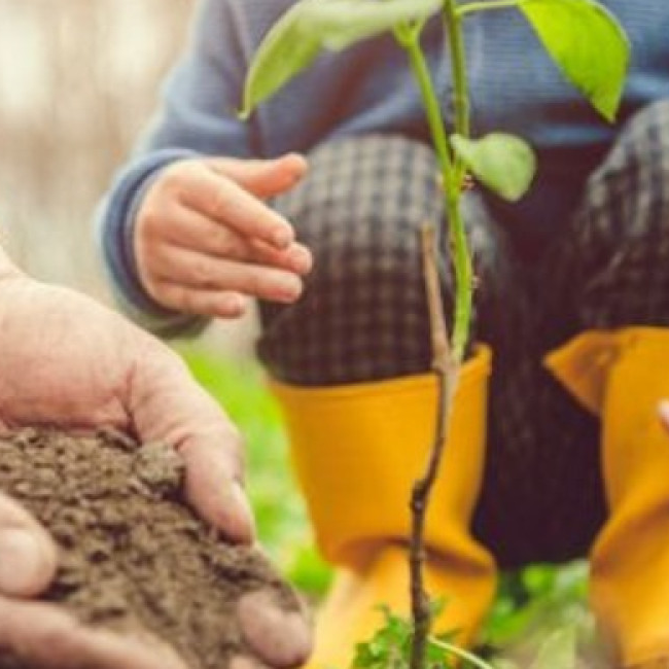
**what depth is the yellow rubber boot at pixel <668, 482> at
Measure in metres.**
1.49 metres

